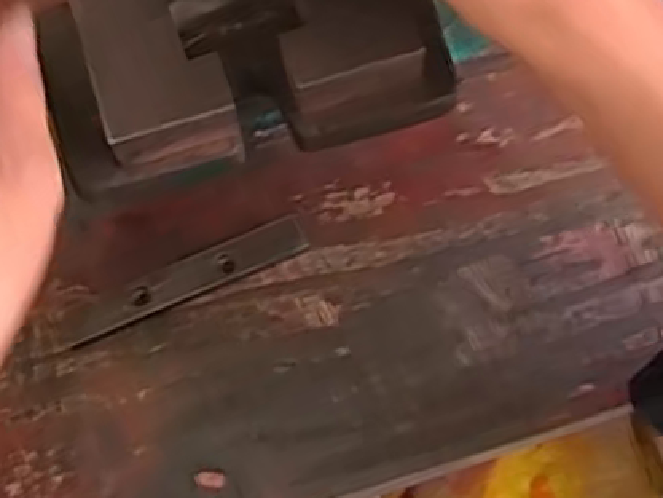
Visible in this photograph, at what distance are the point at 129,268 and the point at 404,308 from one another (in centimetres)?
11.1

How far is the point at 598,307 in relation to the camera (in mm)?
370

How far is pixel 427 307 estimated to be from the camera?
366mm

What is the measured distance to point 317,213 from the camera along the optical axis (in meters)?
0.38

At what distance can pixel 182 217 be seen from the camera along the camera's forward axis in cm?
38.1

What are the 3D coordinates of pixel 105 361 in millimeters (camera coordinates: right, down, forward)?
(-89, 44, 363)

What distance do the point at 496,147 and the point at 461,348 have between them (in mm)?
89

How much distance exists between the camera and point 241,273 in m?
0.37

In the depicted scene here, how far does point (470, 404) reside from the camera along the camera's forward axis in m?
0.36

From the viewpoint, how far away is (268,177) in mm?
386

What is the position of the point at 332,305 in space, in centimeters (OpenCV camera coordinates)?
(0.0, 2.2, 36.7)

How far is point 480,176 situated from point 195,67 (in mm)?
143

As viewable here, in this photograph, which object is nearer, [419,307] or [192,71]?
[192,71]

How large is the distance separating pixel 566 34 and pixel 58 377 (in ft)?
0.75

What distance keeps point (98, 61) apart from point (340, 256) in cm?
13.1

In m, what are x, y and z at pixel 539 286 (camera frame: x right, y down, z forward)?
(0.083, 0.015, 0.372)

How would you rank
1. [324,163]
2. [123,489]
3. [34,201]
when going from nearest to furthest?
[34,201]
[123,489]
[324,163]

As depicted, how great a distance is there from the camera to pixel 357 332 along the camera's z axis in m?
0.36

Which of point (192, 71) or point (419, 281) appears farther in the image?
point (419, 281)

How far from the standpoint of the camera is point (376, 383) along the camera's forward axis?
0.36 meters

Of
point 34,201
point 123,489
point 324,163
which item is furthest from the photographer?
point 324,163

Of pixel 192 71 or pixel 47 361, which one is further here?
pixel 47 361

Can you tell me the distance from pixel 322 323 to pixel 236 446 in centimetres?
5.8
